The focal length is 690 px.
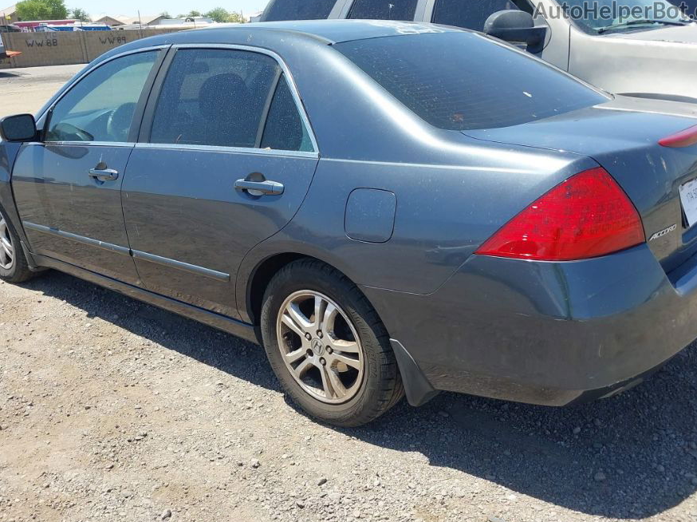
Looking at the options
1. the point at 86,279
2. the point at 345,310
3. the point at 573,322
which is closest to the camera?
the point at 573,322

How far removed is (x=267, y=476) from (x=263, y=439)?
0.26 m

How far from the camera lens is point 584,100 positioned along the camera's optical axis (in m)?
3.14

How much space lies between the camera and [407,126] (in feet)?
8.36

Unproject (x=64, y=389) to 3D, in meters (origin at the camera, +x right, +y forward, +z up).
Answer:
(-1.44, 3.51, -0.65)

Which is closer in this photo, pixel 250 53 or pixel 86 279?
pixel 250 53

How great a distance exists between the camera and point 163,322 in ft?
14.0

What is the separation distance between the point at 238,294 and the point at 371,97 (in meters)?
1.09

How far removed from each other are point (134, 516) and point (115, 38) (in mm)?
52636

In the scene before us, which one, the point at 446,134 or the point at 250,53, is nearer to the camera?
the point at 446,134

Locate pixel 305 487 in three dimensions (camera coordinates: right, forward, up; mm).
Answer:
(-164, 2650, -871)

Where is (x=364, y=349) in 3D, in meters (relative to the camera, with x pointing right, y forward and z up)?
(0.06, 2.71, -0.35)

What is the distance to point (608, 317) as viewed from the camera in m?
2.19

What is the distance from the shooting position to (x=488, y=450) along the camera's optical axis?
9.13 feet

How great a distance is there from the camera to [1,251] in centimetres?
502

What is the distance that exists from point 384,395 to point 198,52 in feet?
6.32

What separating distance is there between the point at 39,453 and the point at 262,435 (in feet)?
3.14

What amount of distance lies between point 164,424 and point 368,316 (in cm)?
116

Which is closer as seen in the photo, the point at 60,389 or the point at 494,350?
the point at 494,350

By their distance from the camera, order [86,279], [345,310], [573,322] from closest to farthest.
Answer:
[573,322], [345,310], [86,279]

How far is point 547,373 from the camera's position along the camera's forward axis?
2.29 metres

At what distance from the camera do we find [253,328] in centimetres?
323

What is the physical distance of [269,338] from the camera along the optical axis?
3123 mm
